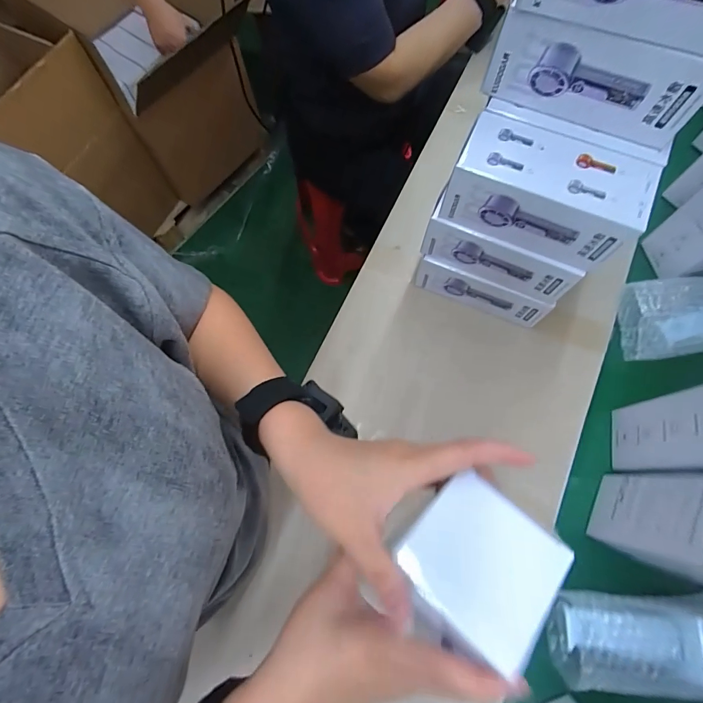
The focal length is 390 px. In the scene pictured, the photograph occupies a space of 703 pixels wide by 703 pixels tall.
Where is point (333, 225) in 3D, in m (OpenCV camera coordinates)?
(-0.060, -0.431, 1.320)

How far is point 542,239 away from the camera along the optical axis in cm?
36.5

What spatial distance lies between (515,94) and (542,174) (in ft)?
0.264

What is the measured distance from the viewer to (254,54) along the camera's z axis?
88.5 cm

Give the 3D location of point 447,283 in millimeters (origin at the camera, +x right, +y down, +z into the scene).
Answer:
(124, -88, 497)

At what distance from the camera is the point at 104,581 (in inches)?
6.58

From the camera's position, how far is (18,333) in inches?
5.65

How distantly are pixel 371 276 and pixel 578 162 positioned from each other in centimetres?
27.7

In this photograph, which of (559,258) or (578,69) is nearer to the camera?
(578,69)

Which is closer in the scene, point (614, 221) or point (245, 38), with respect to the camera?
point (614, 221)

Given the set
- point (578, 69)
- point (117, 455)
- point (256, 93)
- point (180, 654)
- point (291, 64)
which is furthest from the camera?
point (256, 93)

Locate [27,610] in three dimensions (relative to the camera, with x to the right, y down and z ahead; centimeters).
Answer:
(-12.3, 9.9, 14.7)

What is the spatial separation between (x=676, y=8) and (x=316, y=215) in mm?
1142

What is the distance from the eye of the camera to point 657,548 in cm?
34.2

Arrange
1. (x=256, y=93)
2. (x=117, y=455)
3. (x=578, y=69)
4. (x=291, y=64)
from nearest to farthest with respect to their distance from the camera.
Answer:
(x=117, y=455)
(x=578, y=69)
(x=291, y=64)
(x=256, y=93)

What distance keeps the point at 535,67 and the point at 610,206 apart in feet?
0.424

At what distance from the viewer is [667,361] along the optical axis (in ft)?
1.587

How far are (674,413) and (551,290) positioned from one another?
0.169 m

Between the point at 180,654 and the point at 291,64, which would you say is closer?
the point at 180,654

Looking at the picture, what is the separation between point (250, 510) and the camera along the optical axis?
1.195 ft

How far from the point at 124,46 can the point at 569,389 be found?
1.509 metres

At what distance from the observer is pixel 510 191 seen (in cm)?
33.3

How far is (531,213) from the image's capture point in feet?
1.128
